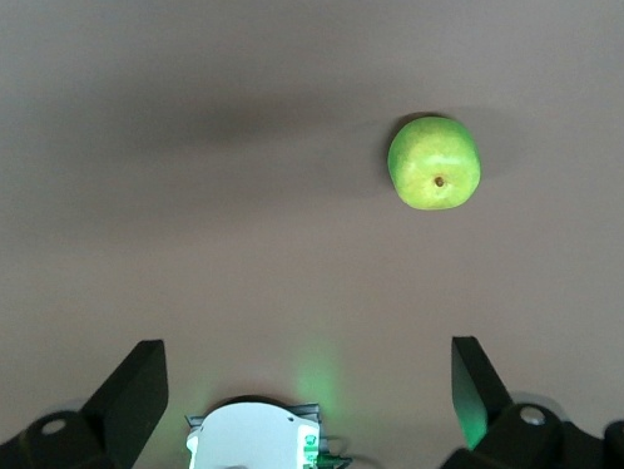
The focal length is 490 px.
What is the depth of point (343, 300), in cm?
56.9
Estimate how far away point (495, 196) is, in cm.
50.0
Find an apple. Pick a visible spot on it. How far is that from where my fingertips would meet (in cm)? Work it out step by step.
Where the fingertips would meet: at (309, 346), depth ≈ 16.4 cm
Apple: at (435, 162), depth ≈ 40.6 cm
Forward = object depth − fingertip depth = 40.6 − 16.4 = 24.2 cm
Right of the fingertips ≈ 9.0 cm
Down from the fingertips ≈ -6.6 cm
Distance = √(forward² + right² + down²) = √(24.2² + 9.0² + (-6.6)²) = 26.6 cm
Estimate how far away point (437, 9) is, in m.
0.402
